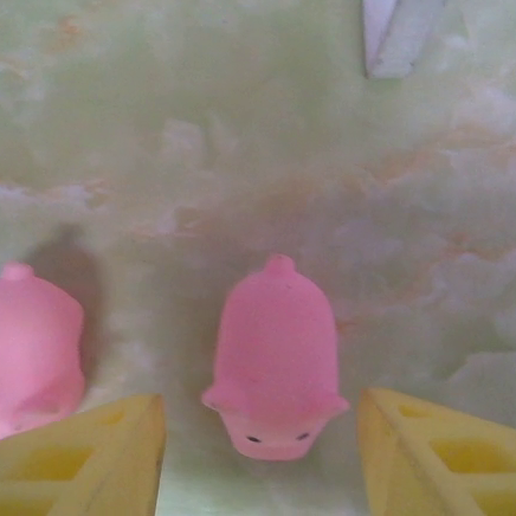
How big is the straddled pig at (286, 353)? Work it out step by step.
Physical size ≈ 3.7 cm
Endpoints: (221, 417), (331, 311)
Size in pixels = √((331 - 221)² + (417 - 311)²) = 153 px
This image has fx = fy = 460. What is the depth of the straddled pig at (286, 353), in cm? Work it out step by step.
Depth = focal length · physical size / size in pixels = 460 · 3.7 / 153 = 11.1 cm
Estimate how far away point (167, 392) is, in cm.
13.0
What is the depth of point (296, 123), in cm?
14.4
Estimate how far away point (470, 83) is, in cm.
14.5
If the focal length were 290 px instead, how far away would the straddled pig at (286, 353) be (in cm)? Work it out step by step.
Depth = focal length · physical size / size in pixels = 290 · 3.7 / 153 = 7.0 cm
